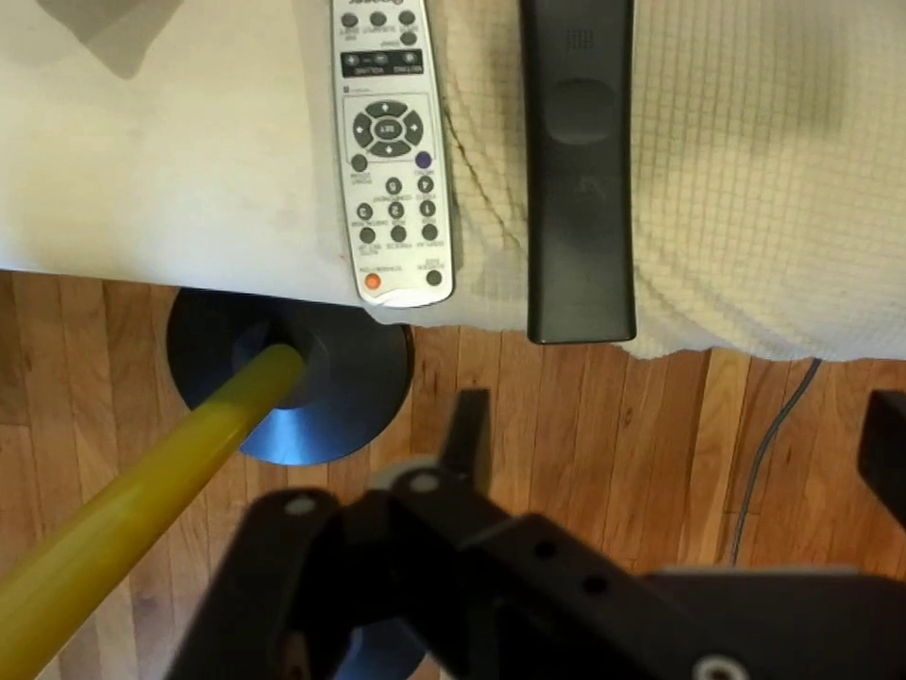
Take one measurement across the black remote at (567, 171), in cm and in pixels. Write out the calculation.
Real span ≈ 4.7 cm
Opposite edges: (527, 172), (630, 171)
Span in pixels = √((630 - 527)² + (172 - 171)²) = 103 px
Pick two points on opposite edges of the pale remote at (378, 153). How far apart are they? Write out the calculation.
Real span ≈ 4.6 cm
Opposite edges: (339, 158), (442, 145)
Span in pixels = √((442 - 339)² + (158 - 145)²) = 104 px
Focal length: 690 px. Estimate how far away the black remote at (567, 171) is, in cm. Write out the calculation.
Depth = focal length · real span / span in pixels = 690 · 4.7 / 103 = 31.5 cm
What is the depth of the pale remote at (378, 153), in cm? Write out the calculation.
Depth = focal length · real span / span in pixels = 690 · 4.6 / 104 = 30.5 cm
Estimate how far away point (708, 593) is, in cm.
9.2
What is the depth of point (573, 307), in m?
0.33
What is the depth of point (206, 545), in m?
1.12
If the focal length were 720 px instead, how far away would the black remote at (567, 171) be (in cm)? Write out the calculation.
Depth = focal length · real span / span in pixels = 720 · 4.7 / 103 = 32.9 cm
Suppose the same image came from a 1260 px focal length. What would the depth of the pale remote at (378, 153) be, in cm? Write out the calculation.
Depth = focal length · real span / span in pixels = 1260 · 4.6 / 104 = 55.7 cm
